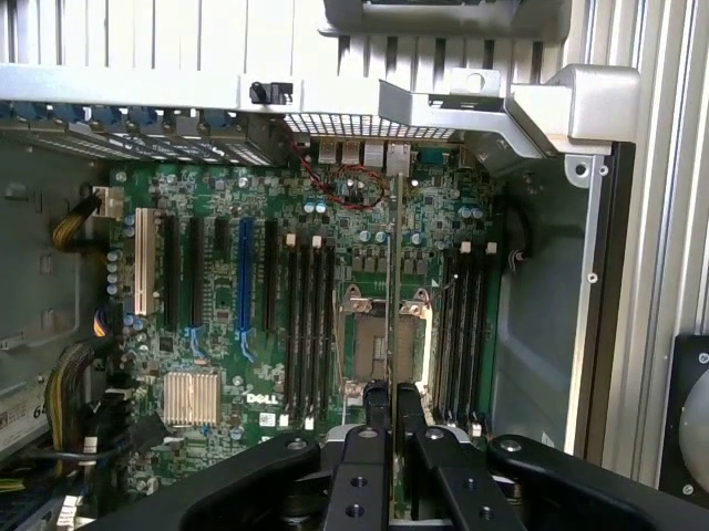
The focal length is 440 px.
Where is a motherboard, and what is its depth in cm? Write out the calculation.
Pixel: (249, 288)
Edges: (122, 330), (496, 303)
Size in the image = √((496 - 122)² + (330 - 303)²) = 375 px
Actual size ≈ 30.7 cm
Depth = focal length · actual size / size in the image = 440 · 30.7 / 375 = 36.0 cm
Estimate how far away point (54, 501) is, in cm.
31.6
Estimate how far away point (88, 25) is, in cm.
36.0
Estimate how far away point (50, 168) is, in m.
0.298
